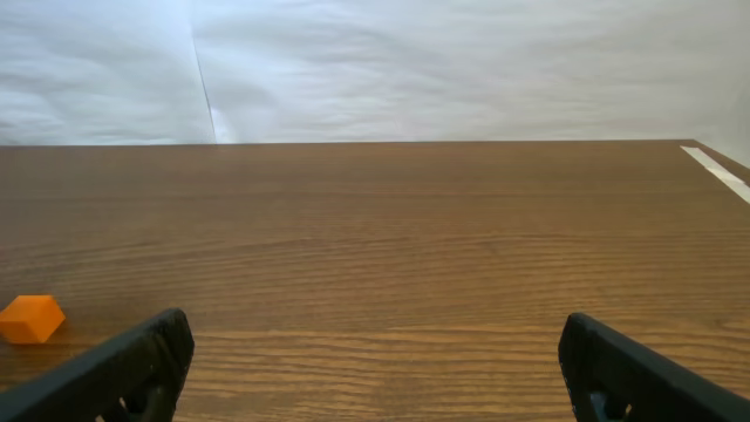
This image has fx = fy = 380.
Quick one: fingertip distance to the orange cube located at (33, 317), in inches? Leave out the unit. 12.9
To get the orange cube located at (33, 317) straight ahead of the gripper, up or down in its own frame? down
